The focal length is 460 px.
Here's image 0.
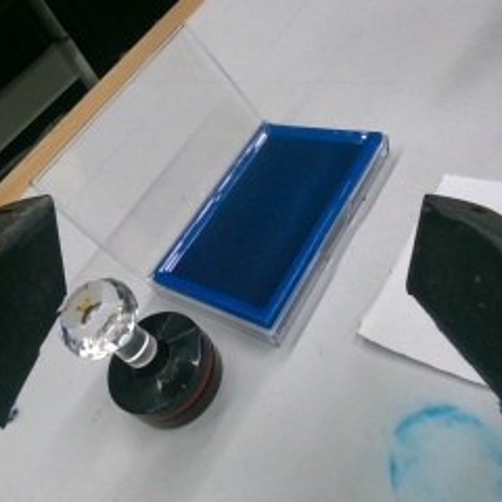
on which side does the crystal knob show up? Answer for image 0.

left

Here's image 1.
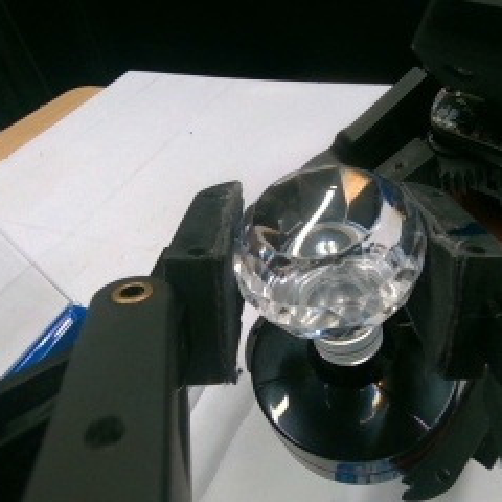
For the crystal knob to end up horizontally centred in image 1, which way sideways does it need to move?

left

